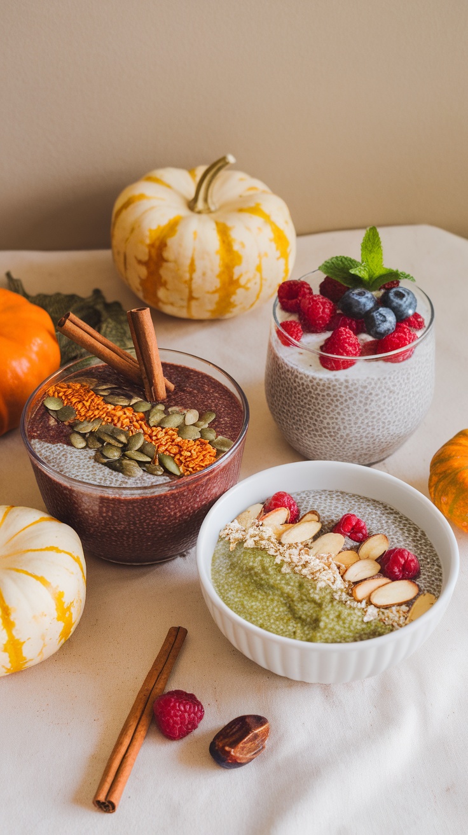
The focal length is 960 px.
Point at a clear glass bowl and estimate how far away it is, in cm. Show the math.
Position in the image: (138, 506)
Endpoints: (49, 511), (241, 457)
Size in the image = sqrt((241 - 49)**2 + (511 - 457)**2) = 199 px
Real size ~ 10.9 cm
Distance = focal length * real size / size in the image = 960 * 10.9 / 199 = 52.6 cm
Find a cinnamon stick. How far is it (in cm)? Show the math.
Position in the image: (138, 723)
Endpoints: (101, 808), (179, 626)
Size in the image = sqrt((179 - 101)**2 + (808 - 626)**2) = 198 px
Real size ~ 9.9 cm
Distance = focal length * real size / size in the image = 960 * 9.9 / 198 = 48.0 cm
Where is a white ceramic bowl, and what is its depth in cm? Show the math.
Position in the image: (307, 652)
Endpoints: (207, 601), (454, 543)
Size in the image = sqrt((454 - 207)**2 + (601 - 543)**2) = 254 px
Real size ~ 12.9 cm
Distance = focal length * real size / size in the image = 960 * 12.9 / 254 = 48.8 cm
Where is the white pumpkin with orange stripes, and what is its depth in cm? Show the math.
Position in the image: (203, 241)
Endpoints: (112, 231), (294, 251)
Size in the image = sqrt((294 - 112)**2 + (251 - 231)**2) = 183 px
Real size ~ 13.8 cm
Distance = focal length * real size / size in the image = 960 * 13.8 / 183 = 72.4 cm
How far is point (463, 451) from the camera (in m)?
0.58
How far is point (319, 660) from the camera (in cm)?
46.4
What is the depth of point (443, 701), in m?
0.49
